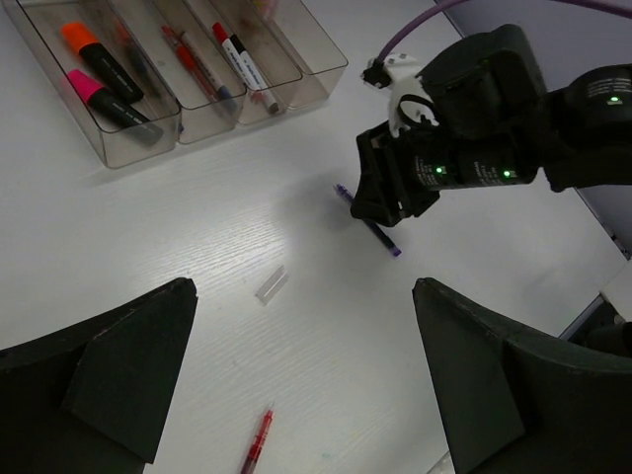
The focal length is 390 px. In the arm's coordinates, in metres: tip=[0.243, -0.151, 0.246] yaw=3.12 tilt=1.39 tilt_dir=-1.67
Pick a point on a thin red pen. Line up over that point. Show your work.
Thin red pen: at (255, 449)
Going straight down, the gripper lands at: (218, 376)
Gap right in the picture: about 0.038 m
Gap up in the picture: about -0.060 m
Picture right, in the arm's axes = (cos(yaw), sin(yaw)) = (cos(3.12), sin(3.12)) = (-1.000, 0.022)
Picture up, in the arm's axes = (-sin(yaw), cos(yaw)) = (-0.022, -1.000)
Move = gap right * picture right + gap up * picture up = 0.038 * (-1.000, 0.022) + (-0.060) * (-0.022, -1.000) = (-0.037, 0.061) m
Target = tip + move = (0.243, -0.151) + (-0.037, 0.061) = (0.206, -0.090) m
Distance to move = sqrt((-0.037)^2 + 0.061^2) = 0.071 m
Already lined up (within 0.02 m)? 0.071 >= 0.02, so no
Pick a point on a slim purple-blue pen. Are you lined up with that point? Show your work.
Slim purple-blue pen: at (339, 188)
Going straight down, the gripper lands at: (218, 376)
Gap right in the picture: about 0.123 m
Gap up in the picture: about 0.230 m
Picture right, in the arm's axes = (cos(yaw), sin(yaw)) = (cos(3.12), sin(3.12)) = (-1.000, 0.022)
Picture up, in the arm's axes = (-sin(yaw), cos(yaw)) = (-0.022, -1.000)
Move = gap right * picture right + gap up * picture up = 0.123 * (-1.000, 0.022) + 0.230 * (-0.022, -1.000) = (-0.128, -0.227) m
Target = tip + move = (0.243, -0.151) + (-0.128, -0.227) = (0.115, -0.378) m
Distance to move = sqrt((-0.128)^2 + (-0.227)^2) = 0.261 m
Lined up (within 0.02 m)? 0.261 >= 0.02, so no
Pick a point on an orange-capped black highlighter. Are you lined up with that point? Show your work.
Orange-capped black highlighter: at (84, 43)
Going straight down, the gripper lands at: (218, 376)
Gap right in the picture: about -0.183 m
Gap up in the picture: about 0.327 m
Picture right, in the arm's axes = (cos(yaw), sin(yaw)) = (cos(3.12), sin(3.12)) = (-1.000, 0.022)
Picture up, in the arm's axes = (-sin(yaw), cos(yaw)) = (-0.022, -1.000)
Move = gap right * picture right + gap up * picture up = -0.183 * (-1.000, 0.022) + 0.327 * (-0.022, -1.000) = (0.176, -0.331) m
Target = tip + move = (0.243, -0.151) + (0.176, -0.331) = (0.419, -0.482) m
Distance to move = sqrt(0.176^2 + (-0.331)^2) = 0.375 m
Lined up (within 0.02 m)? 0.375 >= 0.02, so no
